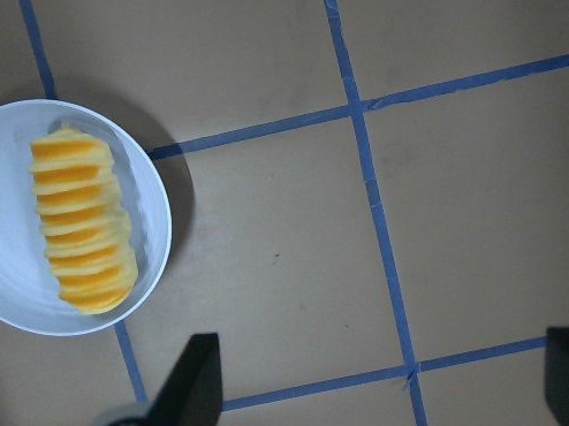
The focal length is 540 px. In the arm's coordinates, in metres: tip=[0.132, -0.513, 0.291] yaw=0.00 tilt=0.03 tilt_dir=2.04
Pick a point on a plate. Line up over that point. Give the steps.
Plate: pixel (13, 284)
Going straight down, the gripper lands at: (359, 186)
Error right in the picture ≈ -0.303 m
Error up in the picture ≈ -0.078 m
Picture right, in the arm's axes = (cos(yaw), sin(yaw)) = (cos(0.00), sin(0.00)) = (1.000, 0.000)
Picture up, in the arm's axes = (-sin(yaw), cos(yaw)) = (0.000, 1.000)
Move = error right · picture right + error up · picture up = -0.303 · (1.000, 0.000) + (-0.078) · (0.000, 1.000) = (-0.303, -0.078) m
New position = tip + move = (0.132, -0.513) + (-0.303, -0.078) = (-0.171, -0.591) m
Length of the move = √((-0.303)² + (-0.078)²) = 0.313 m
Lined up before the move (within 0.02 m)? 0.313 ≥ 0.02, so no
